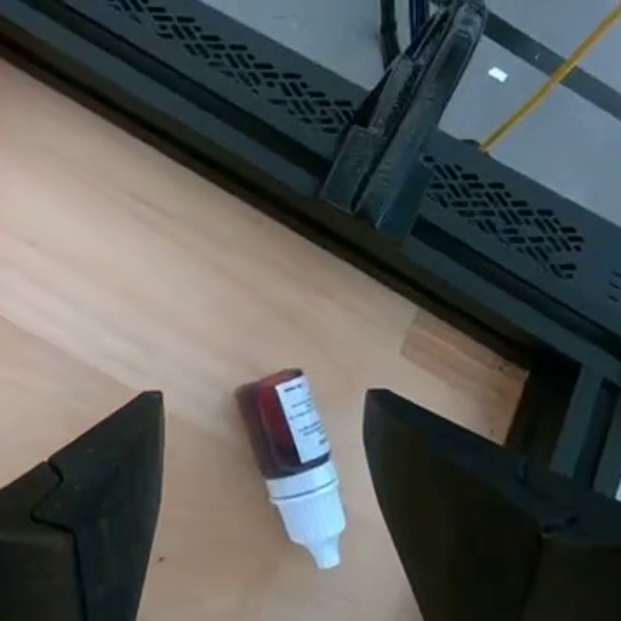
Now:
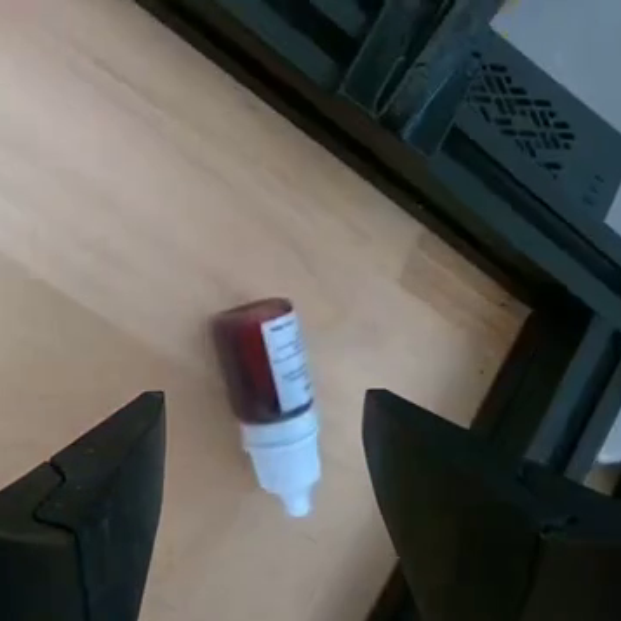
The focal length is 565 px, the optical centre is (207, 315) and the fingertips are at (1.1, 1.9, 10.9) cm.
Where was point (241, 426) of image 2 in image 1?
[267, 482]
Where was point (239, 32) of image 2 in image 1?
[241, 165]
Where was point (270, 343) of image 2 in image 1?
[285, 401]
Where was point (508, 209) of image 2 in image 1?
[480, 280]
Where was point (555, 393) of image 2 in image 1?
[559, 440]
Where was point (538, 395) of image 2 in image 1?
[545, 444]
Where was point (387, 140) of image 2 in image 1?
[367, 234]
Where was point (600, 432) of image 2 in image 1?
[613, 475]
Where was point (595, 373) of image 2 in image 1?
[594, 419]
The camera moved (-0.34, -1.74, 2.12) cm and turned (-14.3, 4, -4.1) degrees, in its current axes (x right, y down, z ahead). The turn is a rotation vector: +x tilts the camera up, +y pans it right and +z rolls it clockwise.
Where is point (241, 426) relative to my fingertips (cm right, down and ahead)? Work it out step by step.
Match in image 1: (267, 482)
Lens distortion: small
Corrected for the turn = (267, 482) rotated by (14.3, -4, 4.1) degrees = (219, 338)
Shift in y = 338 - 426 = -88 px
Pixels from centre = 338 - 315 = 23 px
Depth = (focal length * move down - pixels from centre * move ahead) / shift = (565 * (-1.74) - 23 * 2.12) / (-88) = (-983.1 - 48.76) / (-88) = -1031.86 / (-88) = 11.7 cm
Right of the camera = (x - centre x) * depth / focal length = (241 - 207) * 11.7 / 565 = 0.7 cm
Down from the camera = (y - centre y) * depth / focal length = (426 - 315) * 11.7 / 565 = 2.3 cm
From the fingertips = (right, down, depth) - fingertips = (0.7, 2.3, 11.7) - (1.1, 1.9, 10.9) = (-0.4, 0.4, 0.8) cm
If I closed now, would that point be between the fingertips? maybe
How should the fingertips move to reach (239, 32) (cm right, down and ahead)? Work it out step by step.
Match in image 1: (241, 165)
Lens distortion: small
Corrected for the turn = (241, 165) rotated by (14.3, -4, 4.1) degrees = (220, 2)
Shift in y = 2 - 32 = -30 px
Pixels from centre = 2 - 315 = -313 px
Depth = (focal length * move down - pixels from centre * move ahead) / shift = (565 * (-1.74) - (-313) * 2.12) / (-30) = (-983.1 - (-663.56)) / (-30) = -319.54 / (-30) = 10.7 cm
Right of the camera = (x - centre x) * depth / focal length = (239 - 207) * 10.7 / 565 = 0.6 cm
Down from the camera = (y - centre y) * depth / focal length = (32 - 315) * 10.7 / 565 = -5.4 cm
From the fingertips = (right, down, depth) - fingertips = (0.6, -5.4, 10.7) - (1.1, 1.9, 10.9) = (-0.5, -7.3, -0.2) cm
If I closed now, would that point be between the fingertips? no
